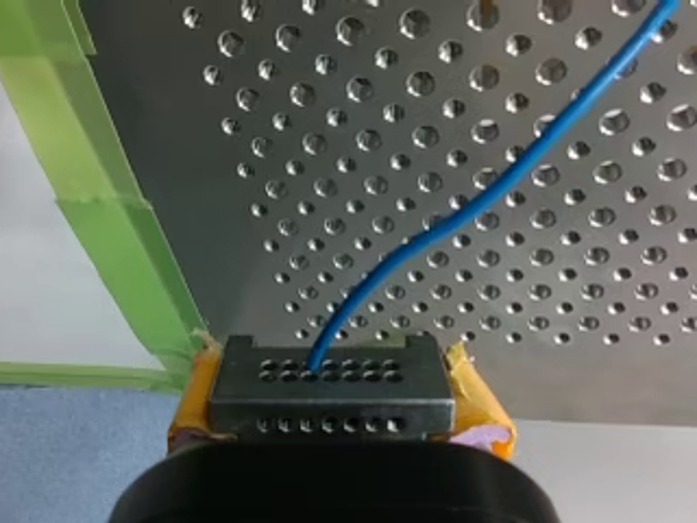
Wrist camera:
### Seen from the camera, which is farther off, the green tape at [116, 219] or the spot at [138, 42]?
The green tape at [116, 219].

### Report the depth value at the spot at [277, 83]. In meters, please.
Roughly 0.227 m.

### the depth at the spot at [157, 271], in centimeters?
Roughly 30.9 cm.

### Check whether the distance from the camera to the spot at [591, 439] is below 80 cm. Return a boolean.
True

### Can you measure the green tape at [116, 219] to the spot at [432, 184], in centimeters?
Roughly 14.0 cm.

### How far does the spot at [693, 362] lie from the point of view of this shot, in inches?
Roughly 11.8 in.

